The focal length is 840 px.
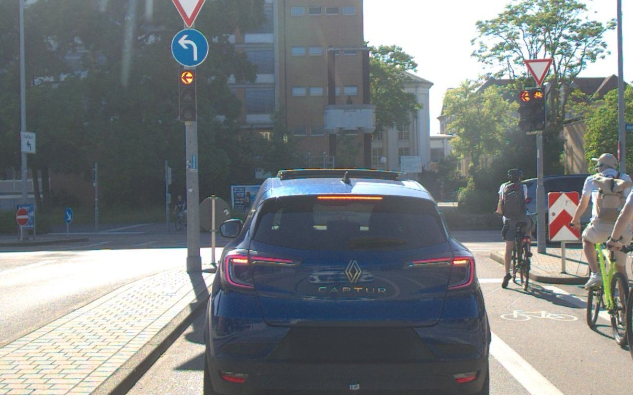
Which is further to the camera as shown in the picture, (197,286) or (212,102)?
(212,102)

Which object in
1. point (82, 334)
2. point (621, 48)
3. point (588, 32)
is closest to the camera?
point (82, 334)

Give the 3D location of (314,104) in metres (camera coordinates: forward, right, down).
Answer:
(79.49, -0.21, -8.39)

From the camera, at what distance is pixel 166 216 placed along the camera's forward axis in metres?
51.3

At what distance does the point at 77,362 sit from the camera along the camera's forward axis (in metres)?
6.76

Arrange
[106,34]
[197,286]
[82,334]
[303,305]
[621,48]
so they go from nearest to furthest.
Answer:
[303,305], [82,334], [197,286], [621,48], [106,34]

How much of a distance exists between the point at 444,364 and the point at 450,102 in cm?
7522

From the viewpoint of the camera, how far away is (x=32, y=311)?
411 inches

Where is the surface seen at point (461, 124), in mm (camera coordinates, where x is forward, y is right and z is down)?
(75780, 13095, -6301)

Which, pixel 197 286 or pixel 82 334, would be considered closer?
pixel 82 334

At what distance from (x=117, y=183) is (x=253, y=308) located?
48.2 metres

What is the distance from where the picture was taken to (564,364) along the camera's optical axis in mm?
7250

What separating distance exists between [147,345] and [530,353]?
11.4 ft

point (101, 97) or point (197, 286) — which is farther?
point (101, 97)

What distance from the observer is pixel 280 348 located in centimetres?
476

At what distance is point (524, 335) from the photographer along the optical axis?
8.66 metres

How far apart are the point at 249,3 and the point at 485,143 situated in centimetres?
2888

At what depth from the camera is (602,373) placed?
694 centimetres

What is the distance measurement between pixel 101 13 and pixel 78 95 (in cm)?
481

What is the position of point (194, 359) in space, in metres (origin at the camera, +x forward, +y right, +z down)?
(7.45, -1.07, 1.35)

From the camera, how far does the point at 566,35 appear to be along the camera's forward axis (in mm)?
63921

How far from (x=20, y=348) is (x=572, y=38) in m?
61.5

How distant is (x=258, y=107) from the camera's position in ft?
261
